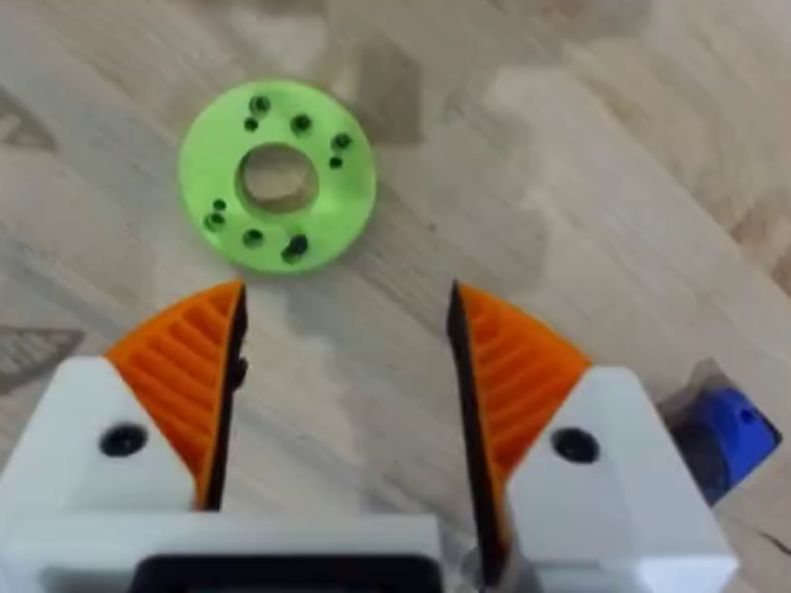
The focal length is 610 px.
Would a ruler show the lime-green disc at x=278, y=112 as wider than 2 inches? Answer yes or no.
yes
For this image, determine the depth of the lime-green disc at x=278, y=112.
26.2 centimetres from the camera.
